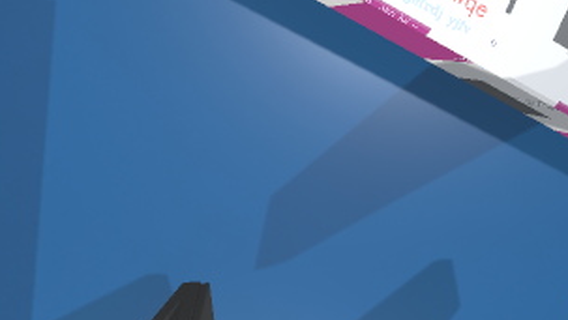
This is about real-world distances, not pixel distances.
Query: Distance of point (439, 214) relative to point (452, 21)?
Result: roughly 1.9 inches
Query: Give the 3D distance separating point (0, 6) and point (239, 292).
Result: Around 2.7 inches.
Query: By how much does the camera's distance to point (439, 214) exceed its distance to point (452, 21)?
Result: Approximately 1.3 inches.
Query: What's the distance between point (83, 195) and point (561, 105)?
Result: Approximately 3.6 inches.
Query: What is the distance between the camera and point (239, 292)?
Result: Maybe 6.0 inches.
Query: Camera-to-point (64, 242) range?
Result: Point (64, 242) sits about 5.6 inches away.
